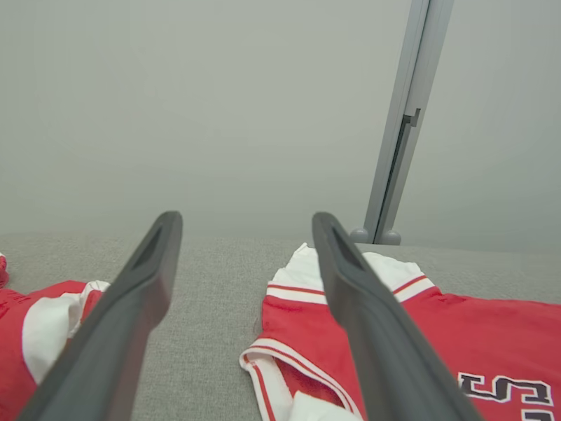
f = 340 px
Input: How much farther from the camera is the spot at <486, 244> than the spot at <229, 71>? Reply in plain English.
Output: The front-to-back separation from the spot at <229, 71> back to the spot at <486, 244> is 18.0 centimeters.
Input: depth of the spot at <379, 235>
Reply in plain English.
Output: Measured from the camera, the spot at <379, 235> is 78.4 centimeters away.
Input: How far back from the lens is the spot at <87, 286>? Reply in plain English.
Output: The depth of the spot at <87, 286> is 29.0 centimeters.
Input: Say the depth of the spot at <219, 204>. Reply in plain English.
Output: The estimated depth of the spot at <219, 204> from the camera is 72.9 centimeters.
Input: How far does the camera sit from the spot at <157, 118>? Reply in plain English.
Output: Measured from the camera, the spot at <157, 118> is 64.4 centimeters away.
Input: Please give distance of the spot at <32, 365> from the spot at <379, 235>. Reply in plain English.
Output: A straight line from the spot at <32, 365> to the spot at <379, 235> would be 70.8 centimeters long.
